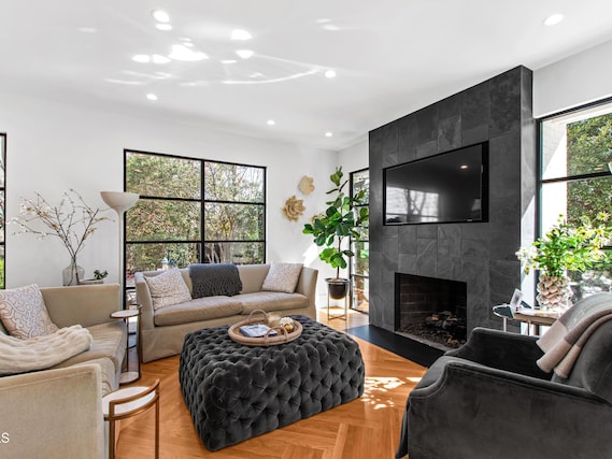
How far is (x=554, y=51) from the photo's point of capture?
2.38 metres

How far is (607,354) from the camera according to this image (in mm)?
1128

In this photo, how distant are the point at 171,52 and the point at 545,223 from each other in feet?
11.4

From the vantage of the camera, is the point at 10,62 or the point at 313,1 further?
the point at 10,62

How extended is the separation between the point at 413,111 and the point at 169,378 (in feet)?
12.4

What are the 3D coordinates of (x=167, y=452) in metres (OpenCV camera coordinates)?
(-0.79, 1.28, 1.82)

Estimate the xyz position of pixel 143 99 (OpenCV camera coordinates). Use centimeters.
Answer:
(-178, -143, 348)

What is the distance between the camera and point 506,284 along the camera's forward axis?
2697 millimetres

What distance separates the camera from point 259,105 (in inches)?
142

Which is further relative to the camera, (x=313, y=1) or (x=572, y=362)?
(x=313, y=1)

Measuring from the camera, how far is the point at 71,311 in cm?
281

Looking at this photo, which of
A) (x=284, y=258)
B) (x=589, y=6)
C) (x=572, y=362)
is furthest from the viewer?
(x=284, y=258)

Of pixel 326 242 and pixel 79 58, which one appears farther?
pixel 326 242

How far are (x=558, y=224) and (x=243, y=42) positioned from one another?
2804 mm

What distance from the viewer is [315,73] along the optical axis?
9.25 feet

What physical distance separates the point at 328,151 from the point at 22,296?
448 centimetres

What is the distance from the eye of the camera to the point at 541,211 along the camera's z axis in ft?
8.76

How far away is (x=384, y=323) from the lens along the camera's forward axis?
13.5ft

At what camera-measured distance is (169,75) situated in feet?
9.56

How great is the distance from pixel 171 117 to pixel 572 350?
14.6ft

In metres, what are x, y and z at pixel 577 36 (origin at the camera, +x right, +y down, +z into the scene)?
(1.97, -1.41, 2.18)

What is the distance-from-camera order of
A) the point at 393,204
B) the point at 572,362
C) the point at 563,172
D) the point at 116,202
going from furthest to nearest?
the point at 393,204, the point at 116,202, the point at 563,172, the point at 572,362

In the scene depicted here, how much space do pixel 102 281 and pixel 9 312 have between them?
4.44 feet
